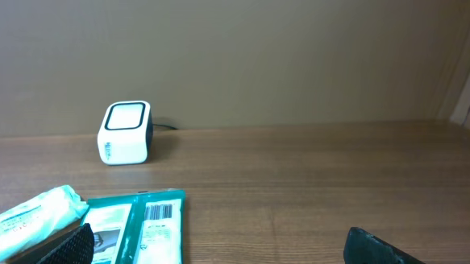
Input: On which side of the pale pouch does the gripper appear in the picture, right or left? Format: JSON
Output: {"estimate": "right"}
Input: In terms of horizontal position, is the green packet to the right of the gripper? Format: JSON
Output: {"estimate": false}
